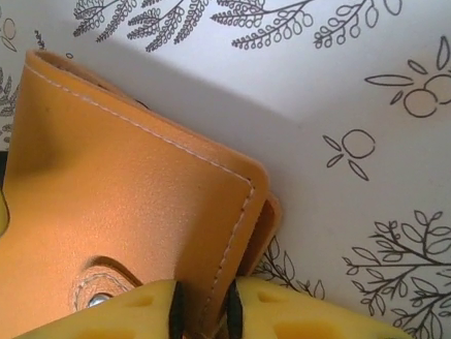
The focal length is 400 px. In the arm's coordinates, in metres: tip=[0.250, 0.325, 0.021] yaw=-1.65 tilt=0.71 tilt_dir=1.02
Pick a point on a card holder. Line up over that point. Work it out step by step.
Card holder: at (125, 205)
Where the gripper would land: (205, 296)
Gap right in the image ≈ -0.016 m
Gap up in the image ≈ 0.021 m
Image right, in the arm's axes = (cos(yaw), sin(yaw)) = (cos(-1.65), sin(-1.65)) = (-0.079, -0.997)
Image up, in the arm's axes = (-sin(yaw), cos(yaw)) = (0.997, -0.079)
Move = gap right * image right + gap up * image up = -0.016 * (-0.079, -0.997) + 0.021 * (0.997, -0.079) = (0.022, 0.014) m
Goal = tip + move = (0.250, 0.325) + (0.022, 0.014) = (0.272, 0.339) m
Distance to move = sqrt(0.022^2 + 0.014^2) = 0.026 m
Lined up already (within 0.02 m)? 0.026 >= 0.02, so no
